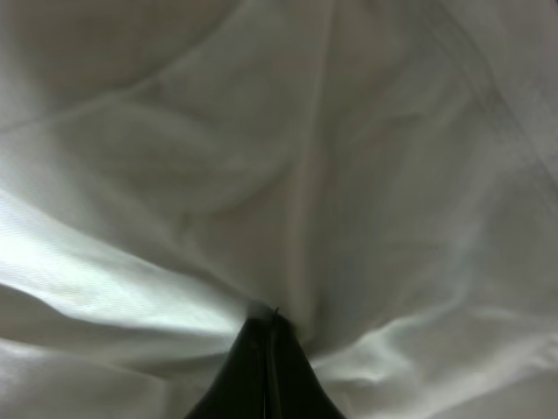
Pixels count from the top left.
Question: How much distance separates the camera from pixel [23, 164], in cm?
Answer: 7.2 centimeters

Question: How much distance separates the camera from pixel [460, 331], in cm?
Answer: 9.4 centimeters

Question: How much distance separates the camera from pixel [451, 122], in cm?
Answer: 7.3 centimeters

